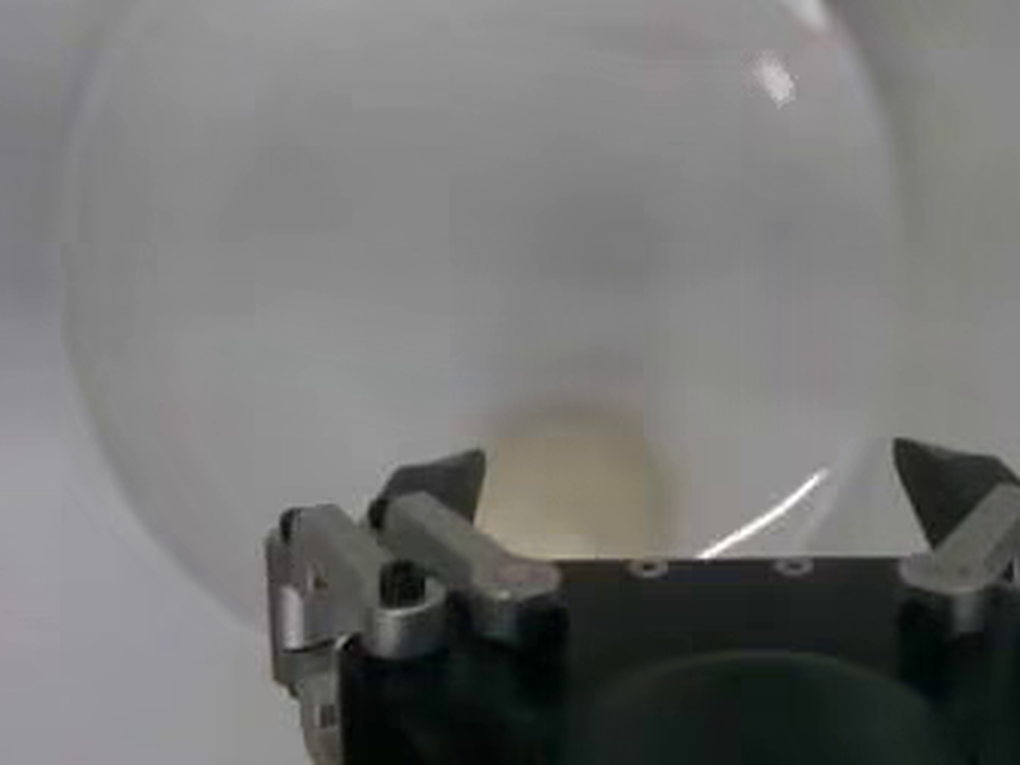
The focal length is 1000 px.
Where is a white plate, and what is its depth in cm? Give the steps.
Location: (484, 159)
Endpoints: (69, 258), (891, 155)
Size in pixels = √((891 - 69)² + (258 - 155)²) = 828 px
True size ≈ 30.7 cm
Depth = focal length × true size / size in pixels = 1000 × 30.7 / 828 = 37.1 cm
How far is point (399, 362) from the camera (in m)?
0.378
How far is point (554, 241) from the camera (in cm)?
39.4
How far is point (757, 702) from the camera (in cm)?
12.9
